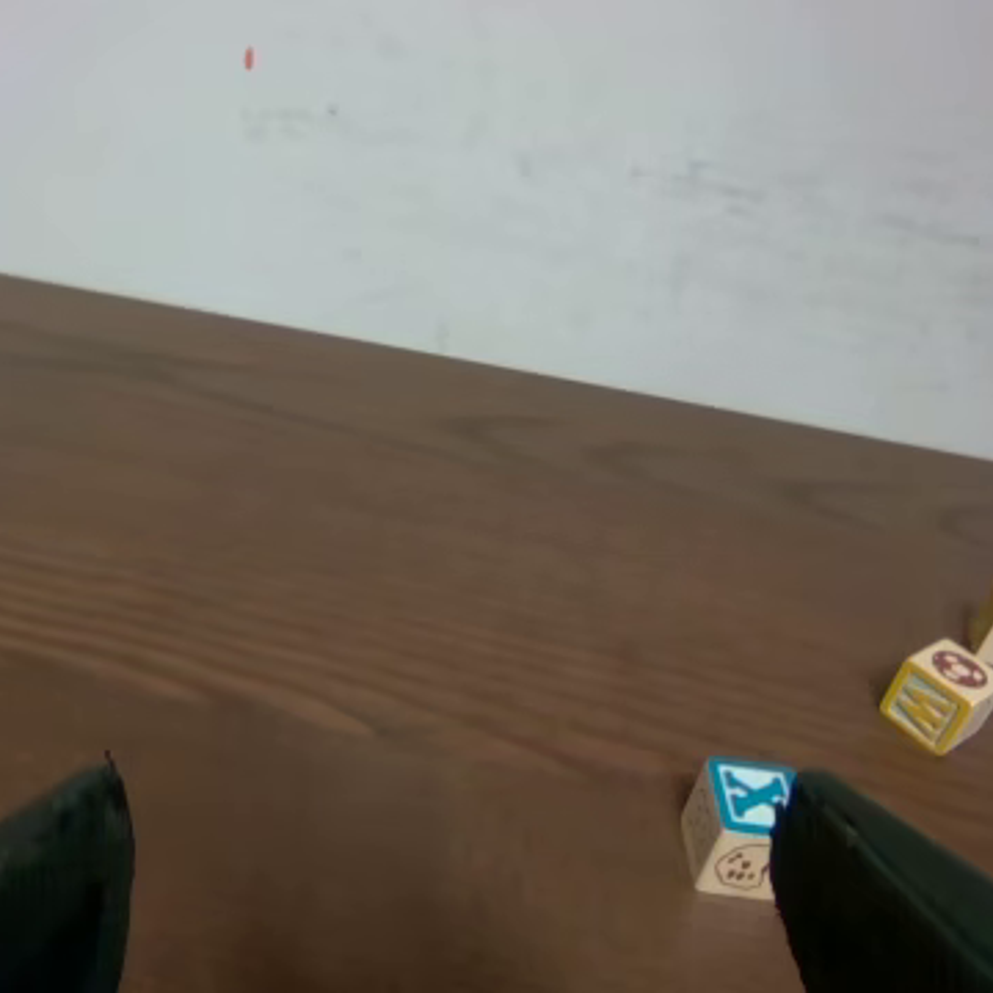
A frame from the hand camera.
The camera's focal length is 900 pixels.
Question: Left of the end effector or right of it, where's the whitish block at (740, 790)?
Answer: right

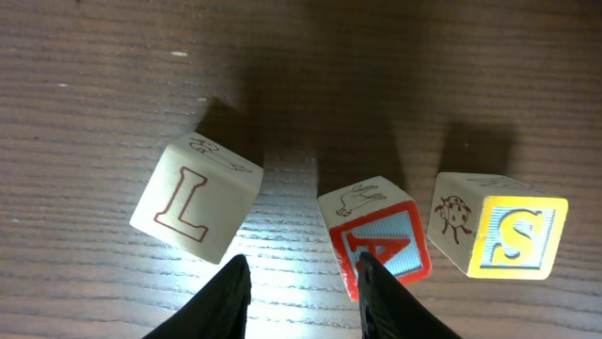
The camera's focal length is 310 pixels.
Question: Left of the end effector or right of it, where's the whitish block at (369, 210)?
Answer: right

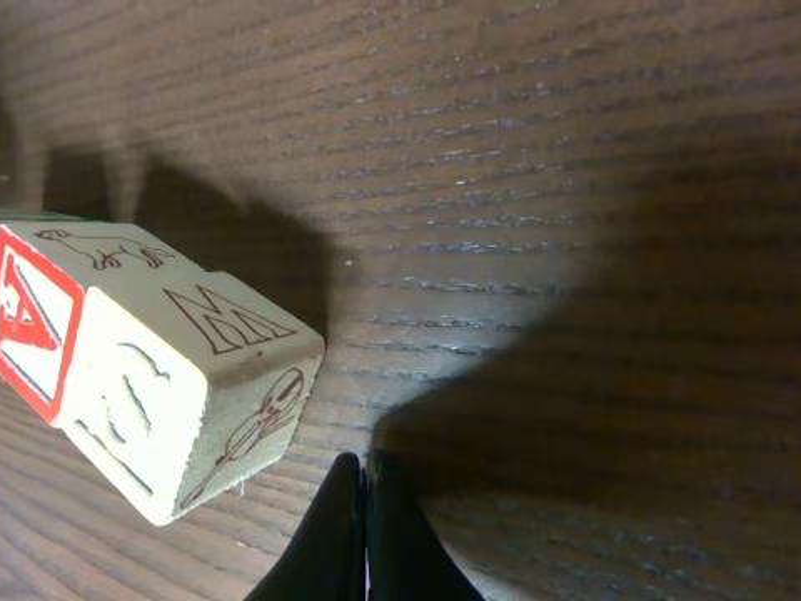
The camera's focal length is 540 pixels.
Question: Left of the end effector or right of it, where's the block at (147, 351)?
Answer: left

